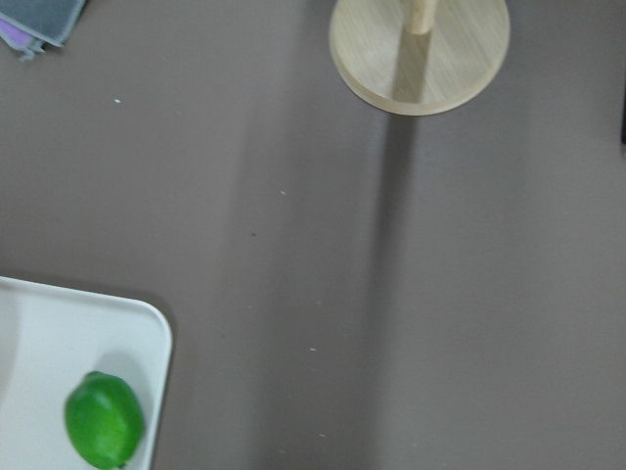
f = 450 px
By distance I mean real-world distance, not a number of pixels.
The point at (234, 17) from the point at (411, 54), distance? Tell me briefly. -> It comes to 16.8 centimeters.
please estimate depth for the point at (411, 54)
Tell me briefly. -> Roughly 38.0 centimeters.
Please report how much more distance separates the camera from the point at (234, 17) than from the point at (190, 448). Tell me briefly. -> That's about 5.7 centimeters.
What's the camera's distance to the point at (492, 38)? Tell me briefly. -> The camera is 37.4 centimeters from the point at (492, 38).
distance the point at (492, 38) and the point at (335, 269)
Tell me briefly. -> That's roughly 23.1 centimeters.
